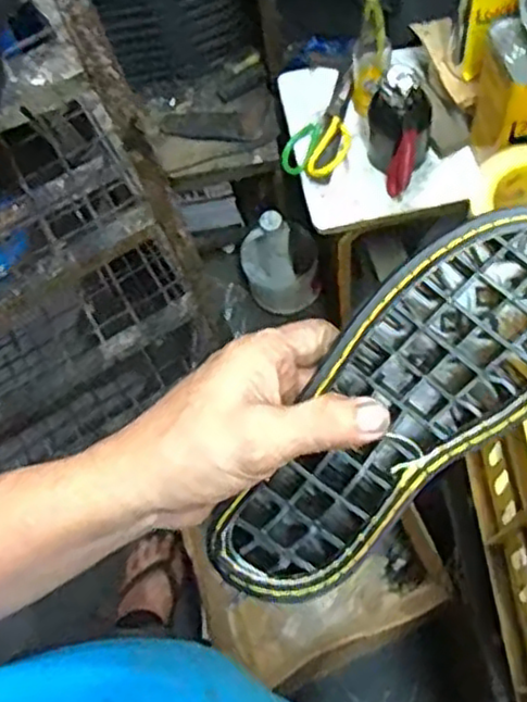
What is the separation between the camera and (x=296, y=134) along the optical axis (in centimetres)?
108.1

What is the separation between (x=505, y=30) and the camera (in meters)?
0.861

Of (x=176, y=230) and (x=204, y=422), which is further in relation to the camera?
(x=176, y=230)

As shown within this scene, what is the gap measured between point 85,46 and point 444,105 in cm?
62.7

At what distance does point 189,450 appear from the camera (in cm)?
37.1

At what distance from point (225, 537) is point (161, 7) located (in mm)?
985

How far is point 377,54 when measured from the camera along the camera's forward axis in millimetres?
1005

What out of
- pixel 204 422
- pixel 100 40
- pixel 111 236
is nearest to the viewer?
pixel 204 422

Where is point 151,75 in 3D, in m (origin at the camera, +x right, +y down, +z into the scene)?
(-0.188, -0.466, 1.233)

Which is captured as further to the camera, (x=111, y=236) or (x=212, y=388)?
(x=111, y=236)

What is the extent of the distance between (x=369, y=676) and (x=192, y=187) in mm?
880

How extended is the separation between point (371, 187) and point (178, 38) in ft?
1.444

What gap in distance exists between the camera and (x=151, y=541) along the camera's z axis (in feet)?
4.518

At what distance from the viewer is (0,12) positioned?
0.598 metres

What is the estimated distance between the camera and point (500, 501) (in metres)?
0.637

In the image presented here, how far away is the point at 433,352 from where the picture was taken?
414mm

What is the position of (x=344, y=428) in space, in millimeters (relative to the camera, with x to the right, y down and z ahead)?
(41, 37, 375)

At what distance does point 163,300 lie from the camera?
1.074 meters

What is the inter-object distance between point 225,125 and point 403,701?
96.0 centimetres

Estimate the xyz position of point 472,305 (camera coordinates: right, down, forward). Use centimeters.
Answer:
(11.4, -2.5, 40.3)

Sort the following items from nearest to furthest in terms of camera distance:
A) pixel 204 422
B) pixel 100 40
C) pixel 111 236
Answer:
pixel 204 422 < pixel 100 40 < pixel 111 236

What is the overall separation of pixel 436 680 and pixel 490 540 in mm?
688
